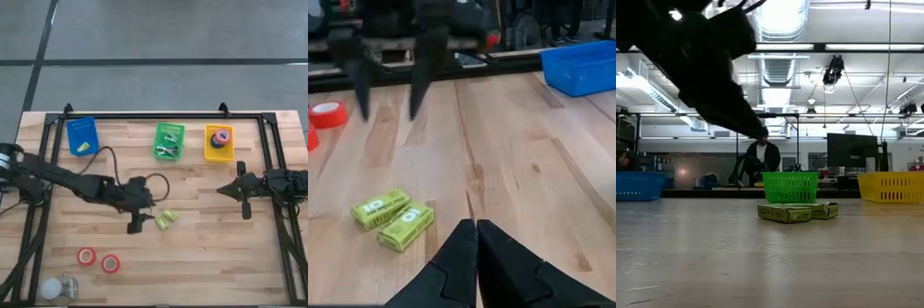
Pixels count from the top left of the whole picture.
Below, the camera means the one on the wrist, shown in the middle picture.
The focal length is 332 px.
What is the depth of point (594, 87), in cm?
54.3
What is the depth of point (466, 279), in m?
0.07
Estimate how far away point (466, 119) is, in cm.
51.0
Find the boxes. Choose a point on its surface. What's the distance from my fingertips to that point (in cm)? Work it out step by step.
Where the fingertips would meet: pixel (481, 239), depth ~ 10.9 cm
Boxes: pixel (394, 219), depth ~ 30.1 cm
Ahead = object depth - fingertip depth = 30.1 - 10.9 = 19.2 cm
Right of the fingertips ~ -6.1 cm
Down from the fingertips ~ 1.5 cm
Total distance = sqrt(ahead**2 + right**2 + down**2) = sqrt(19.2**2 + (-6.1)**2 + 1.5**2) = 20.2 cm
